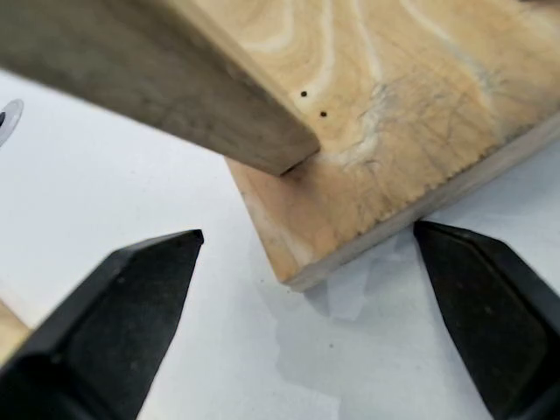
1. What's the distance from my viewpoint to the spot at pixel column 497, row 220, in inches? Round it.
4 inches
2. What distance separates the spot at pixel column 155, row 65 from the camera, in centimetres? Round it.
4 centimetres
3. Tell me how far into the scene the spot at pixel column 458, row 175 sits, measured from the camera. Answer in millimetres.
71 millimetres
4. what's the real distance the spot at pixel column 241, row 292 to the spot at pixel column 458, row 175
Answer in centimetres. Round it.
9 centimetres
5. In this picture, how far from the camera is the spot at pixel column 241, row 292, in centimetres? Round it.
12 centimetres
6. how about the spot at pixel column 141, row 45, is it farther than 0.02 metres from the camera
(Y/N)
Y
